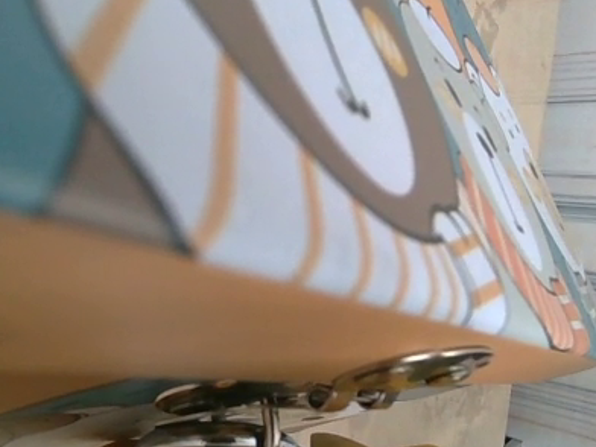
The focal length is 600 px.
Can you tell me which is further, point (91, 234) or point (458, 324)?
point (458, 324)

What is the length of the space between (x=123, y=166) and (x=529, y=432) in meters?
0.708

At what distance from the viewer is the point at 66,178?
3.1 cm

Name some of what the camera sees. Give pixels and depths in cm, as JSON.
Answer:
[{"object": "silvery shackle", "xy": [213, 443], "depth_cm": 7.6}]

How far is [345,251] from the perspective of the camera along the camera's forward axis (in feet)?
0.154

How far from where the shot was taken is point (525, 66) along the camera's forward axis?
511 mm

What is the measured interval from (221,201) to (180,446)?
0.050 metres

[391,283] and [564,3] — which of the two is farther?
[564,3]

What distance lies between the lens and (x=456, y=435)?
46.6 cm

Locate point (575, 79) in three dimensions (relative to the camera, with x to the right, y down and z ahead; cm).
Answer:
(27.6, -14.3, 64.3)

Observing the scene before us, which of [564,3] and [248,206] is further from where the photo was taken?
[564,3]

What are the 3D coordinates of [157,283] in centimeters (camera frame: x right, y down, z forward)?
(-0.9, 0.4, 3.9)

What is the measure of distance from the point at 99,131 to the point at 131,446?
64 mm

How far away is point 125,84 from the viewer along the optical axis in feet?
0.116

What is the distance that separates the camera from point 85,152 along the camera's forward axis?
0.032 m

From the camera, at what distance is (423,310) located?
55 mm

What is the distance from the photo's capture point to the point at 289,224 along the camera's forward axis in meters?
0.043
